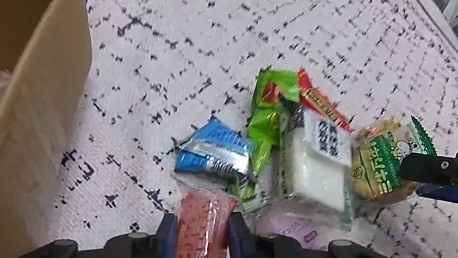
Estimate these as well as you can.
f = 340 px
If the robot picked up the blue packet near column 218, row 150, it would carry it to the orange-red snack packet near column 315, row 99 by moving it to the right in the frame.
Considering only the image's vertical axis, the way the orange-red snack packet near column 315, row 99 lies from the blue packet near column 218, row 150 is up.
